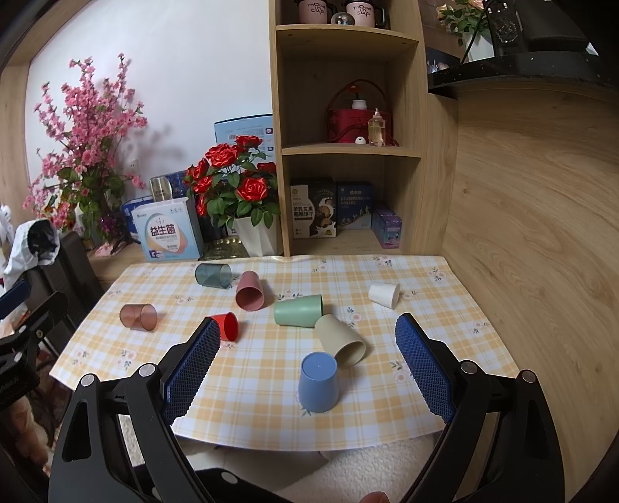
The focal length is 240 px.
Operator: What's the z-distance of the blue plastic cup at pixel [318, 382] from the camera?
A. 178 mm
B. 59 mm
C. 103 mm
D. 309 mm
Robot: D
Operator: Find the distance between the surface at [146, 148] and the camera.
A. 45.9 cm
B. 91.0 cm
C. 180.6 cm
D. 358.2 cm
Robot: B
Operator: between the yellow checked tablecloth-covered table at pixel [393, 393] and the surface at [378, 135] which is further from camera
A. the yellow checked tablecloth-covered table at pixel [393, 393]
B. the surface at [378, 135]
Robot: B
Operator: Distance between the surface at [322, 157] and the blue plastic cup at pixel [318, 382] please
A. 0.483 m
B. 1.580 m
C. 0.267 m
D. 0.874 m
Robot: D
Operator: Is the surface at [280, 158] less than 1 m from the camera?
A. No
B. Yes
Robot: B
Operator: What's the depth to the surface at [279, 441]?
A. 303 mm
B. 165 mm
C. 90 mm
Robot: A
